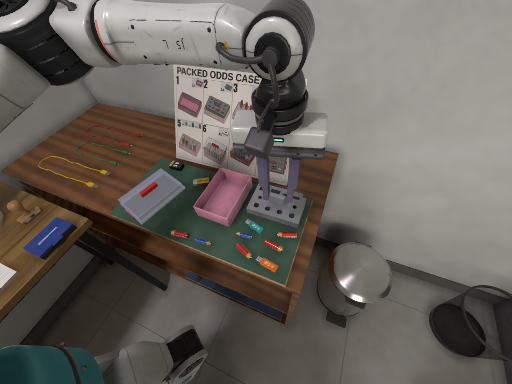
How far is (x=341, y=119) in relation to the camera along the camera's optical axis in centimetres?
68.1

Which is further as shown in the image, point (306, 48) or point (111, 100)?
point (111, 100)

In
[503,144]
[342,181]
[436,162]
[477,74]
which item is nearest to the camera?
[477,74]

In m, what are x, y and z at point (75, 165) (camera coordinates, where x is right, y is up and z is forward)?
(-0.681, 0.100, 0.829)

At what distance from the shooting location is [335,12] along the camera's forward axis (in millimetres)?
493

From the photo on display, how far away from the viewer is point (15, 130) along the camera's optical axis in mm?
861

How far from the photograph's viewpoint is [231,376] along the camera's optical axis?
1.01m

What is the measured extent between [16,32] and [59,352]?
1.278 ft

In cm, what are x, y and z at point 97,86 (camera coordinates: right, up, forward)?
(-73.8, 49.1, 102.3)

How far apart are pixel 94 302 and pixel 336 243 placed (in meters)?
1.43

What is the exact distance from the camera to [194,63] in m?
0.25

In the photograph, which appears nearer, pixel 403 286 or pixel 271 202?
pixel 271 202

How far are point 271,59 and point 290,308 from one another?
0.72 meters

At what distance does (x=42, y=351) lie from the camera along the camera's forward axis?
0.27m

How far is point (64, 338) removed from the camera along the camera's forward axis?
1.16m

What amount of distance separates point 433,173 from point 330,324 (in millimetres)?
854

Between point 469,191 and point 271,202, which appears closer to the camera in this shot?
point 271,202

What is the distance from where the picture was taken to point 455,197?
0.73 metres

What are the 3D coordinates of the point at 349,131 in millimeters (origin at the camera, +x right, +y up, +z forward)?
(298, 193, 701)

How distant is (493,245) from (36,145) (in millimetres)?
1874

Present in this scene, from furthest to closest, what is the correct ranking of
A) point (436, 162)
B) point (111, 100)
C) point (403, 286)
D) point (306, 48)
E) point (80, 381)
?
1. point (403, 286)
2. point (111, 100)
3. point (436, 162)
4. point (80, 381)
5. point (306, 48)

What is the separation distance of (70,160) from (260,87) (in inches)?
37.18

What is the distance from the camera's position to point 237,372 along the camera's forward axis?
1.02 meters
